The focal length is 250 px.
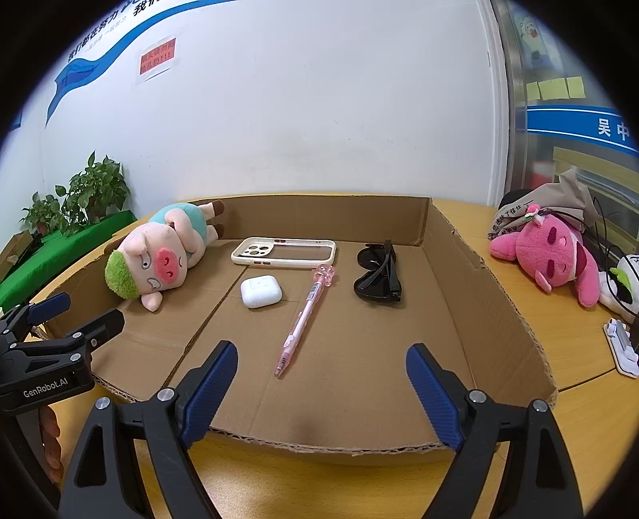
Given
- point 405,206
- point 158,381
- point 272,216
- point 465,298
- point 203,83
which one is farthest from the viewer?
point 203,83

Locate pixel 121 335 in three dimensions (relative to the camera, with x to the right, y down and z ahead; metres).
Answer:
(-0.228, 0.069, 0.207)

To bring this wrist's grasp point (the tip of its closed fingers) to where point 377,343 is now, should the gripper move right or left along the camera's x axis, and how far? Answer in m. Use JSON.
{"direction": "right", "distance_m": 0.050}

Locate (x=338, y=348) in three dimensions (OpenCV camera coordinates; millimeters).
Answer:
(15, 63, 207)

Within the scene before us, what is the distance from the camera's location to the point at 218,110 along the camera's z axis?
0.716 m

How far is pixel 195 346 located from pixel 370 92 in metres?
0.856

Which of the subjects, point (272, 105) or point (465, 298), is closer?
point (465, 298)

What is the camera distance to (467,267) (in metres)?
0.202

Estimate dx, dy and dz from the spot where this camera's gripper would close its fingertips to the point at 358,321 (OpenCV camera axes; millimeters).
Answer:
(36, 9, 108)

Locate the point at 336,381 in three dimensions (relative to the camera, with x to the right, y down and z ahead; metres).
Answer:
(0.013, 0.081, 0.177)

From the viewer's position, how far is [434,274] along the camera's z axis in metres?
0.308

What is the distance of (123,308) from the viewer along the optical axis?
0.249m

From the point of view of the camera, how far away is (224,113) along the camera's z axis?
2.366 feet

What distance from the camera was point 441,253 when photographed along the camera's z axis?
0.917ft

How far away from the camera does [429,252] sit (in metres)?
0.337

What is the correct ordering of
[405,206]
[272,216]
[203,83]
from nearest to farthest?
[405,206] < [272,216] < [203,83]

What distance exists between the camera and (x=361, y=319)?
23.9cm

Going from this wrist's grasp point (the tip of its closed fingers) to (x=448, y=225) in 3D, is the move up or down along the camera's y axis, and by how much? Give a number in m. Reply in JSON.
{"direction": "up", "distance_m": 0.096}

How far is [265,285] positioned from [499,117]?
0.991 metres

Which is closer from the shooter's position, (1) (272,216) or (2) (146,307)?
(2) (146,307)

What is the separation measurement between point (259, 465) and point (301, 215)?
0.351 meters

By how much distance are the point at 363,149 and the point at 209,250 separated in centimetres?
62.8

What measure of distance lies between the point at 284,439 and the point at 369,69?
3.092ft

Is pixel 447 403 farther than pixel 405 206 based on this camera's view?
No

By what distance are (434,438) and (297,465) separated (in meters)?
0.093

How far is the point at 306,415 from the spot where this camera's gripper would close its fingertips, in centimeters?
6.5

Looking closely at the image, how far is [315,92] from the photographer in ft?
2.173
